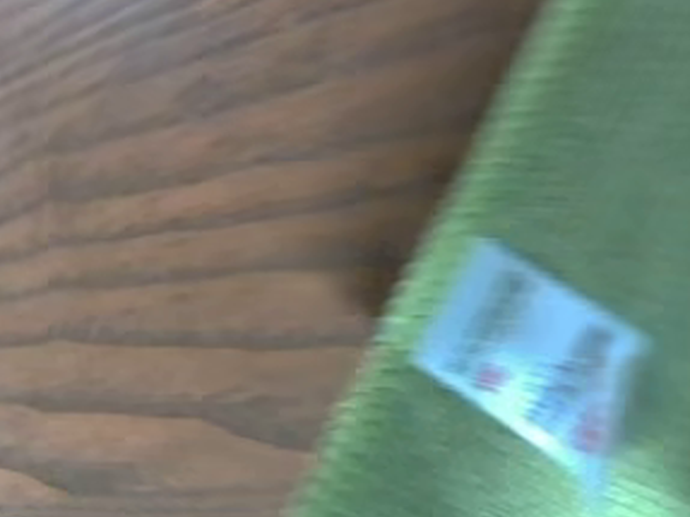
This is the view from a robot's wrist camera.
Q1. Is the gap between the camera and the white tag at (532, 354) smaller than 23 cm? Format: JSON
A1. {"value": true}

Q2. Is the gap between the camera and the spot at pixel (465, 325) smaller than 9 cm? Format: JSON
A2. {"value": false}

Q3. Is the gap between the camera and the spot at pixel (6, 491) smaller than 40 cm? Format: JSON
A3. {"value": true}

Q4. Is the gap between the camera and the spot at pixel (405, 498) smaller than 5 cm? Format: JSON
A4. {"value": false}

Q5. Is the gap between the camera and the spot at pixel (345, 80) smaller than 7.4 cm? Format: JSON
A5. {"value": false}

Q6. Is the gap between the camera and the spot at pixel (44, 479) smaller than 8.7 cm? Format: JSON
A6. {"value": false}

